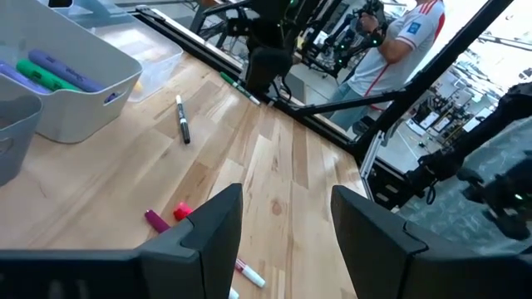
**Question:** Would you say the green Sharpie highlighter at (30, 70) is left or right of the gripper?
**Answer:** left

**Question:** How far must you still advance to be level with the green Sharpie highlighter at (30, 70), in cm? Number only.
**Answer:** 26.8

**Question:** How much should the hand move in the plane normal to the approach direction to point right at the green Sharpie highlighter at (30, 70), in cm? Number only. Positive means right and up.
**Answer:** [-32.3, 3.7]

